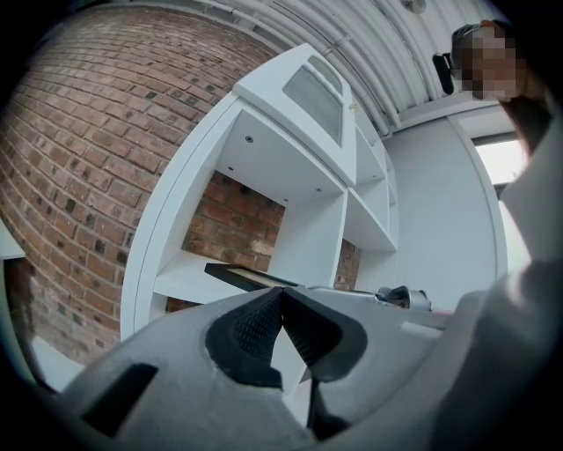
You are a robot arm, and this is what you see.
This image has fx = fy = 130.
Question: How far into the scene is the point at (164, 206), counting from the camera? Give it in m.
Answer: 0.099

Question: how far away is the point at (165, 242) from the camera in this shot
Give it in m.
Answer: 0.098

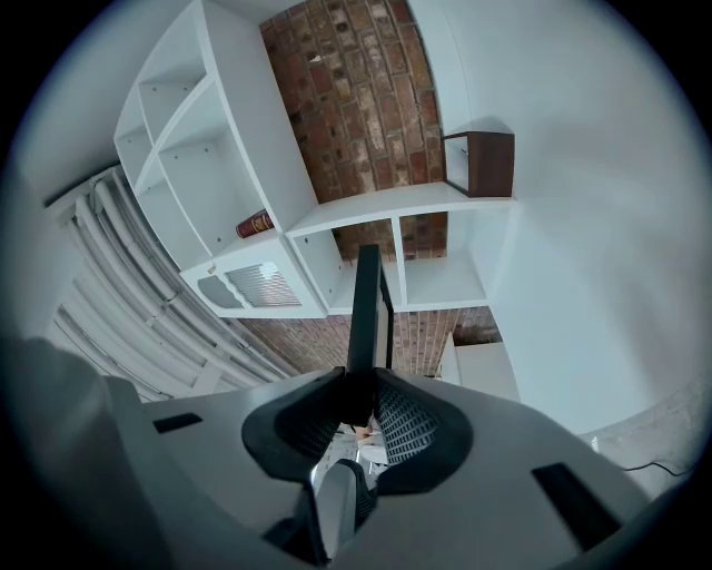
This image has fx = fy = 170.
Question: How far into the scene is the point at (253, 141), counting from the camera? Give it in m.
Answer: 0.252

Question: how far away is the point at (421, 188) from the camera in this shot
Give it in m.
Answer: 0.386

